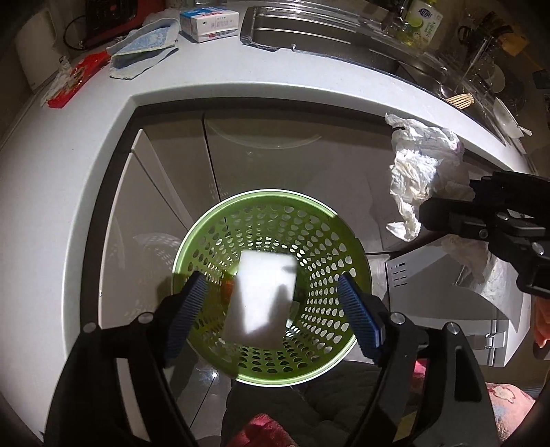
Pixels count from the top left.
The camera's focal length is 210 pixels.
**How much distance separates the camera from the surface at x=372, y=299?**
0.084 m

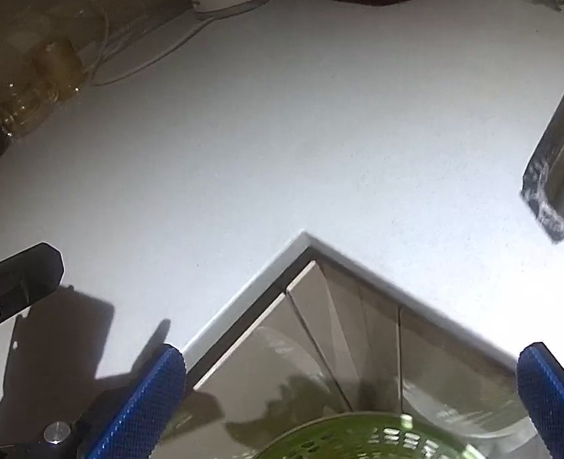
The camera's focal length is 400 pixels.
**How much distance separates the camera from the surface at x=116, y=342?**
0.263 m

